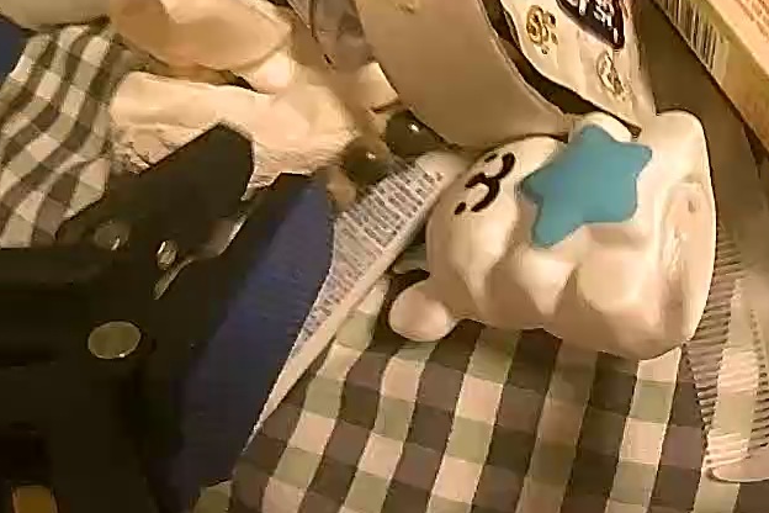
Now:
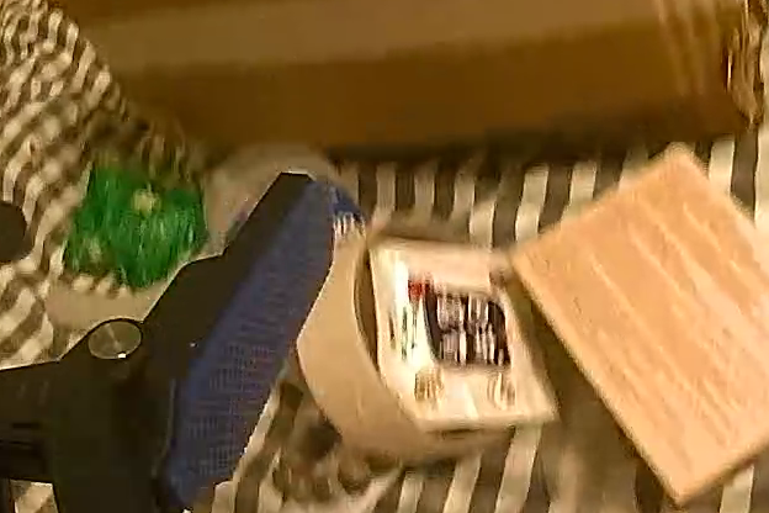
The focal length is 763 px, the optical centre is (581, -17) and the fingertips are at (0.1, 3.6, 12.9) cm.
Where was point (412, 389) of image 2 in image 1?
[525, 21]
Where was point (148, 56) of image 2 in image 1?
out of view
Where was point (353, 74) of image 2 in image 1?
out of view
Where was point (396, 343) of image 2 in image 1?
out of view
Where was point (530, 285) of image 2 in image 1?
out of view
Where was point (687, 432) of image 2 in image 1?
out of view
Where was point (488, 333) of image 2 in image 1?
out of view
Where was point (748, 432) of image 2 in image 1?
out of view
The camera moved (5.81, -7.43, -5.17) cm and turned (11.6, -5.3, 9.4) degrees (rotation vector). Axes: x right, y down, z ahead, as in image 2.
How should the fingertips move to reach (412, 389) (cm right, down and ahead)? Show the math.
In image 1: (525, 21)
Lens distortion: too large to triangulate
Depth by eye ≈ 19.5 cm
Right of the camera ≈ -4.9 cm
Down from the camera ≈ 11.8 cm
From the fingertips = (right, down, depth) - fingertips = (-4.9, 11.8, 19.5) - (0.1, 3.6, 12.9) = (-5.0, 8.2, 6.6) cm
Between the fingers? no
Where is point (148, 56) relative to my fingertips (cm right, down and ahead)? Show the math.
In image 1: out of view, so can't triangulate
Depth by eye ≈ 27.4 cm
Right of the camera ≈ -17.7 cm
Down from the camera ≈ 3.0 cm
From the fingertips = (right, down, depth) - fingertips = (-17.7, 3.0, 27.4) - (0.1, 3.6, 12.9) = (-17.8, -0.6, 14.5) cm
Between the fingers? no
